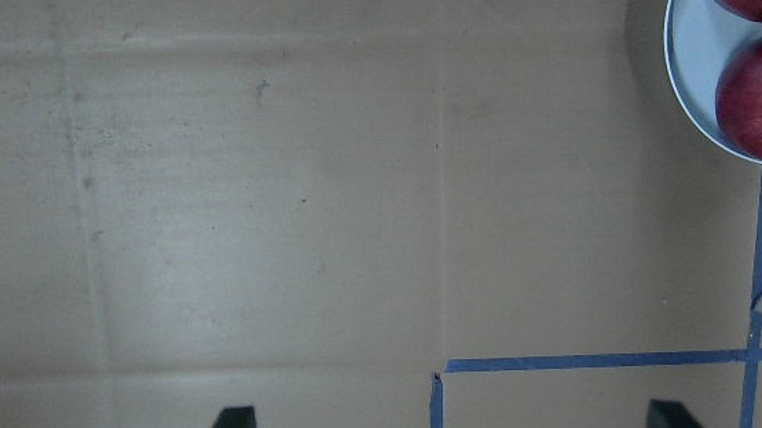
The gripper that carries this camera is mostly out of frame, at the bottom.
Taken left-right from the claw, the plate at column 680, row 36 is located 17.4 cm right.
The gripper's remaining advance to be level with the plate at column 680, row 36 is 27.7 cm.
